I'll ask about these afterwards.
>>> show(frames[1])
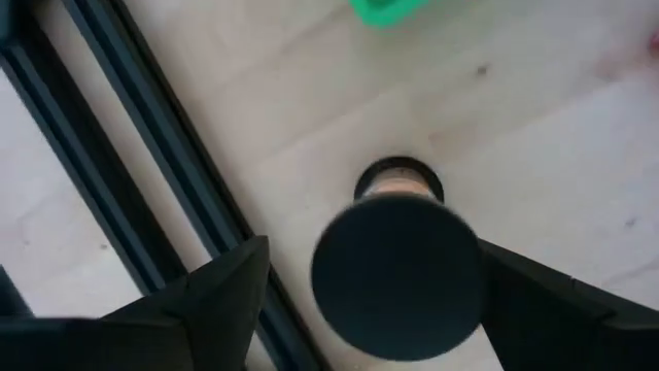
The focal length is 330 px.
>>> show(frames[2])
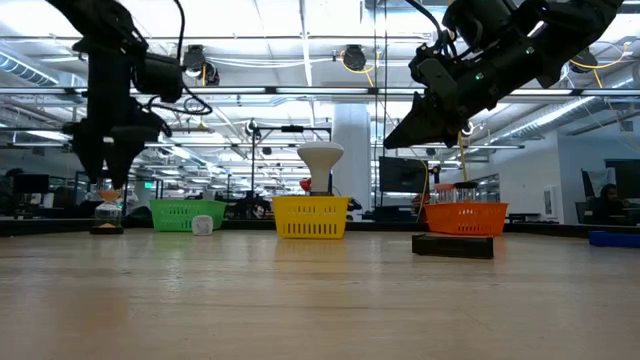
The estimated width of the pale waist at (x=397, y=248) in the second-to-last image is four centimetres.
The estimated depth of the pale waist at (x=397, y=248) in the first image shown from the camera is eight centimetres.
